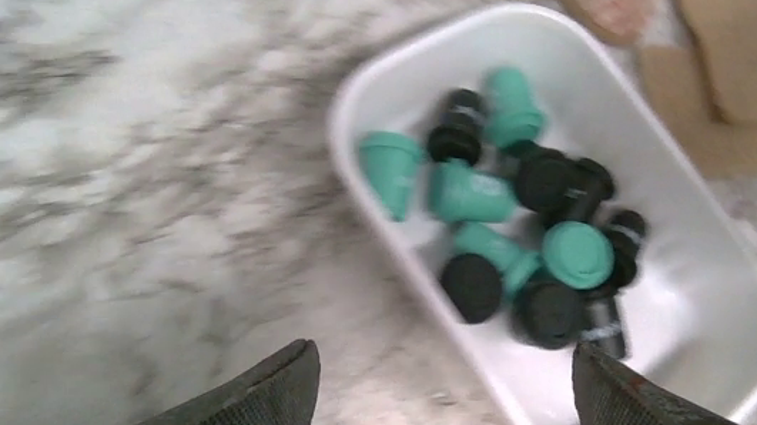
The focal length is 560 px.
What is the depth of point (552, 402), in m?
0.313
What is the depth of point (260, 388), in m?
0.107
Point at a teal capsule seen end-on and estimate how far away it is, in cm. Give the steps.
Pixel: (515, 119)
Edges: (489, 107), (536, 107)
Span in the image = 536 - 489 = 47 px
Real span ≈ 2.7 cm
Distance from the camera = focal length · real span / span in the image = 560 · 2.7 / 47 = 32.2 cm
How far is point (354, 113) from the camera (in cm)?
27.0
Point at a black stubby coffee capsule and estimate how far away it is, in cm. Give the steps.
Pixel: (455, 137)
Edges: (439, 124), (482, 129)
Span in the image = √((482 - 439)² + (129 - 124)²) = 43 px
Real span ≈ 2.5 cm
Distance from the camera = focal length · real span / span in the image = 560 · 2.5 / 43 = 32.6 cm
